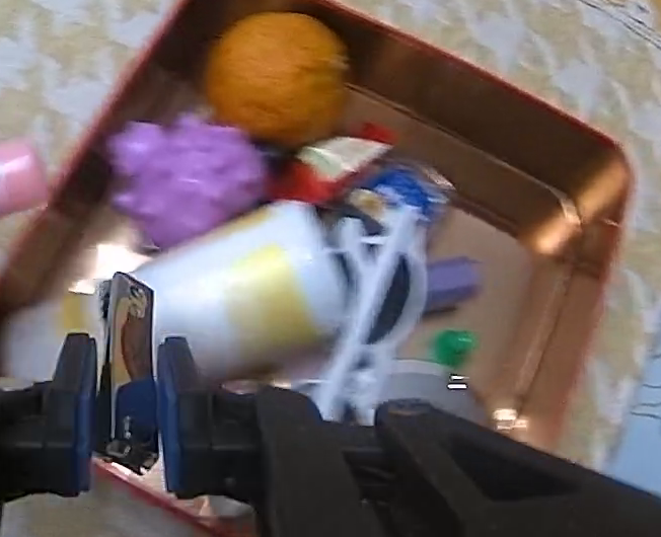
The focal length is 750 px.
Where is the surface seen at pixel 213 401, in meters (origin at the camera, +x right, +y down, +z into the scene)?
(-0.017, 0.021, 0.114)

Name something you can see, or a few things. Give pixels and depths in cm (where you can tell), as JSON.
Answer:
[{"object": "purple spiky ball", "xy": [186, 175], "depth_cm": 25.1}, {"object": "orange ball", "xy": [276, 79], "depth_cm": 26.3}, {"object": "small flat metal clipper", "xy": [128, 336]}]

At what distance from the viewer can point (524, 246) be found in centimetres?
31.6

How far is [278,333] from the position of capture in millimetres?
228

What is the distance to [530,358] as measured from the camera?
299mm

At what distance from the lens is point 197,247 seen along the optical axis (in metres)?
0.236

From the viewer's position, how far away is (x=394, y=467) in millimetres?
93

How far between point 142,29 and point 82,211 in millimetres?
104

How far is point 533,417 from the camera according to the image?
26.8 centimetres

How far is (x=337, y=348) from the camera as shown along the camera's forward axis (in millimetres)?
233

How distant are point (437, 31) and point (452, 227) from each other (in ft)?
0.328

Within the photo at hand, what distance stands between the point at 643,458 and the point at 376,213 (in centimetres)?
16.3

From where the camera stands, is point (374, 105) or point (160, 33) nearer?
point (160, 33)

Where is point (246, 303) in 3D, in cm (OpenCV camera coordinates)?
(-2.5, 1.0, 22.5)

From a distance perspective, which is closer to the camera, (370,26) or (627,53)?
(370,26)

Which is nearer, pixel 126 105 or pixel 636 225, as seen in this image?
pixel 126 105

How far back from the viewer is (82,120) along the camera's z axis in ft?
1.017

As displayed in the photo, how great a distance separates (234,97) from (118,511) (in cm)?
16.1
